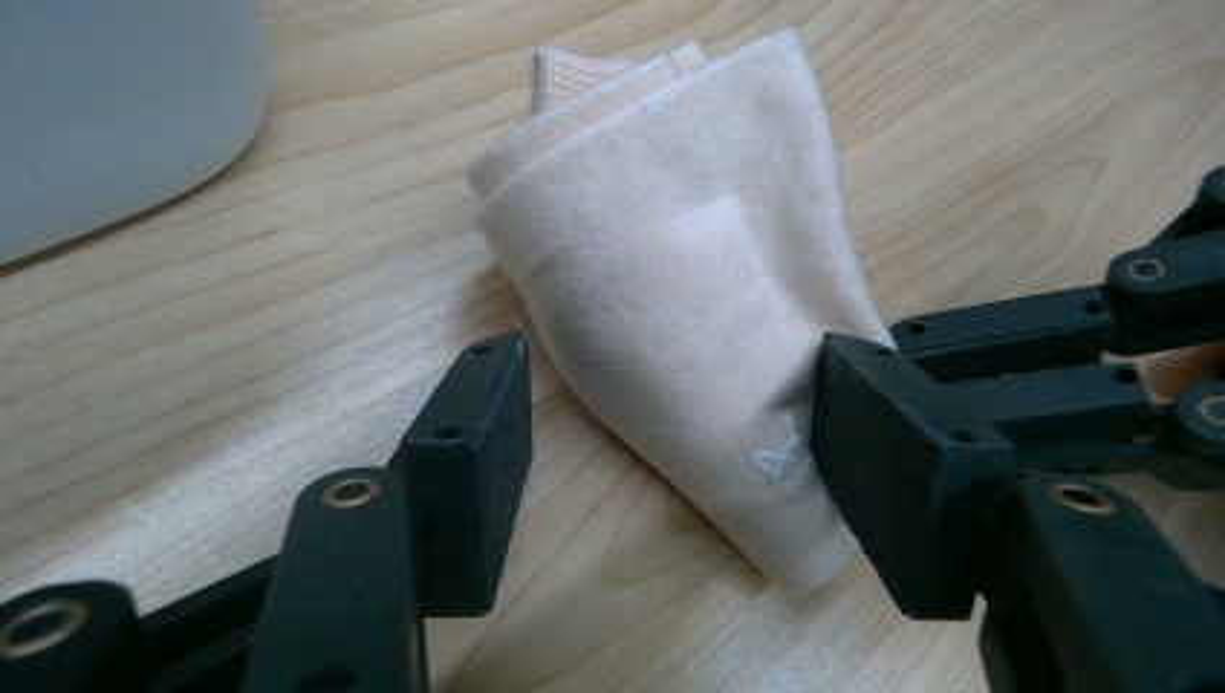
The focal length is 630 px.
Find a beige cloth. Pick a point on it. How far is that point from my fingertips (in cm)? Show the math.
Where the fingertips would meet: pixel (666, 388), depth ≈ 11.4 cm
Beige cloth: pixel (665, 218), depth ≈ 9.5 cm
Forward = object depth − fingertip depth = 9.5 − 11.4 = -1.9 cm
Right of the fingertips ≈ -0.2 cm
Down from the fingertips ≈ -2.7 cm
Straight-line distance = √(forward² + right² + down²) = √((-1.9)² + (-0.2)² + (-2.7)²) = 3.3 cm
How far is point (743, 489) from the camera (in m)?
0.092
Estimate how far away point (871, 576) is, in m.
0.115
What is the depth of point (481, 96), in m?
0.145
